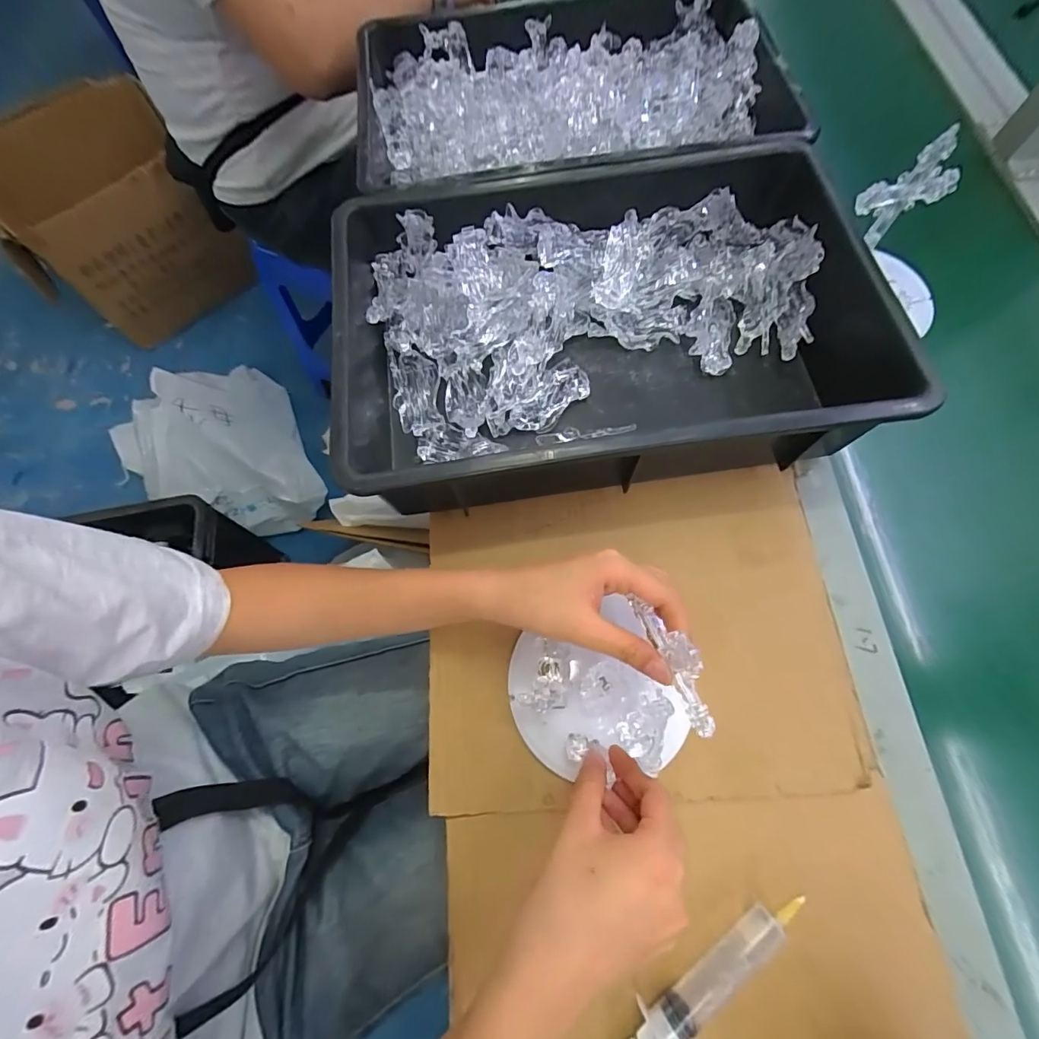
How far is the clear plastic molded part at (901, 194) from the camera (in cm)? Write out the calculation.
Opposite edges: (854, 210), (959, 131)
Actual span ≈ 10.9 cm
Span in the image = √((959 - 854)² + (210 - 131)²) = 131 px
Focal length ≈ 450 px
Distance = focal length · actual span / span in the image = 450 · 10.9 / 131 = 37.4 cm
